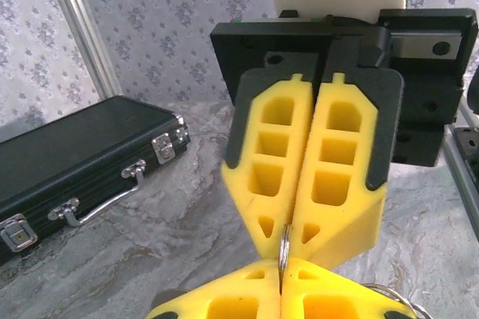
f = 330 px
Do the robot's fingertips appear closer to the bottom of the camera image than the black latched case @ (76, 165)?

yes

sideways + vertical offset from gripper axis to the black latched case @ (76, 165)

left: 247mm, then down: 115mm

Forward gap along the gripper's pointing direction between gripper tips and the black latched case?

286mm

